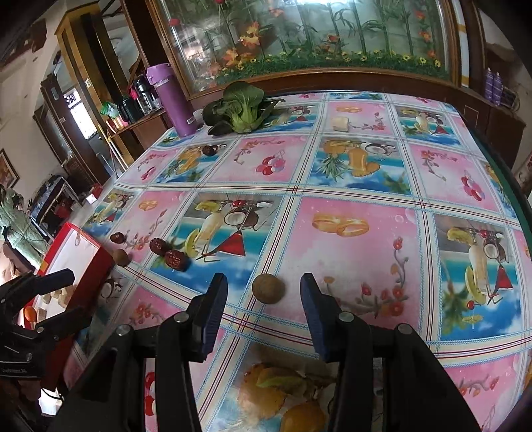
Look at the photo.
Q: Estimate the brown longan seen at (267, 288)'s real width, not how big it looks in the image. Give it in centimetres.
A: roughly 2.7 cm
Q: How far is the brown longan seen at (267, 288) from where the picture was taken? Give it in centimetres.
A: roughly 14.4 cm
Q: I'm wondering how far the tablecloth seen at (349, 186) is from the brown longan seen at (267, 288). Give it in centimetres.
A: roughly 14.4 cm
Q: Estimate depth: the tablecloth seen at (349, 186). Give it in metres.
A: roughly 0.211 m
